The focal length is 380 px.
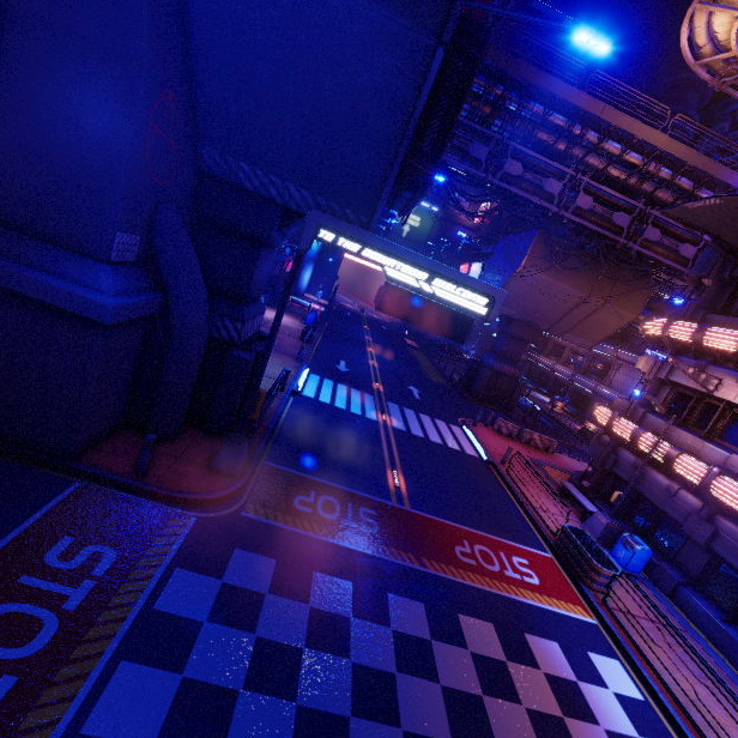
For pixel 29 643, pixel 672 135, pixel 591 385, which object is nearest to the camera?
pixel 29 643

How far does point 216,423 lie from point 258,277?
4.86 metres

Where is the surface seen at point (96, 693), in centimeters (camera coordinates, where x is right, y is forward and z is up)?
(-374, 526, -446)

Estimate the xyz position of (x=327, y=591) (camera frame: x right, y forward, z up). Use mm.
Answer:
(-897, 8336, -4848)

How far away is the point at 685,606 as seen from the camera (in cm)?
1278

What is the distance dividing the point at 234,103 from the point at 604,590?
55.7 feet

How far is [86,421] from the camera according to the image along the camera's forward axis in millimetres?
8784

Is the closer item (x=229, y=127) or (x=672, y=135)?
(x=229, y=127)

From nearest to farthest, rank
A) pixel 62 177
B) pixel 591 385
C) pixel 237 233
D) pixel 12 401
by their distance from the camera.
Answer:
pixel 62 177
pixel 12 401
pixel 237 233
pixel 591 385

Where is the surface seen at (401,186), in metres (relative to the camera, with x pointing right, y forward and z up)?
(0.86, 9.95, 4.73)

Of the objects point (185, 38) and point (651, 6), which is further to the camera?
point (651, 6)

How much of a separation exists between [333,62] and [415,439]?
15.1 metres

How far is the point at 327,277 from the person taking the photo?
58.1 m

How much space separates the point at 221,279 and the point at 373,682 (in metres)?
10.8

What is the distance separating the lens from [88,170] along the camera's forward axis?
25.0ft

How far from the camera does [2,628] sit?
554 centimetres

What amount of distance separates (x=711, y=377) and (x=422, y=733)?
16.0m

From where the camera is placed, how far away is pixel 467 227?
5712 cm

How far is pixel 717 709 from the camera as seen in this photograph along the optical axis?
9204 millimetres

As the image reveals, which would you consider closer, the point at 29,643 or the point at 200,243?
the point at 29,643

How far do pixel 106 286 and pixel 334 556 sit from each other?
791 centimetres

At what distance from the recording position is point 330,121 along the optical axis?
8650 mm

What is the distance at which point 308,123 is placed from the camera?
8.81 meters
